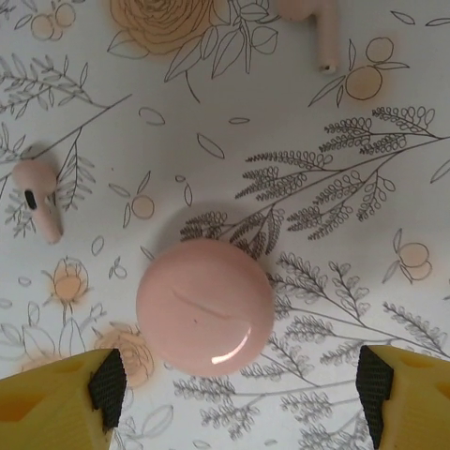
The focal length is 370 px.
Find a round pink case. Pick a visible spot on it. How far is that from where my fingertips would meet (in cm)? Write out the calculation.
Where the fingertips would meet: at (241, 364), depth ≈ 9.3 cm
Round pink case: at (204, 305), depth ≈ 11.9 cm
Forward = object depth − fingertip depth = 11.9 − 9.3 = 2.6 cm
Right of the fingertips ≈ -1.2 cm
Down from the fingertips ≈ -0.9 cm
Distance = √(forward² + right² + down²) = √(2.6² + (-1.2)² + (-0.9)²) = 3.0 cm
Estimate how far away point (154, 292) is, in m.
0.124
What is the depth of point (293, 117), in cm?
12.5
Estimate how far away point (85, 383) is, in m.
0.072
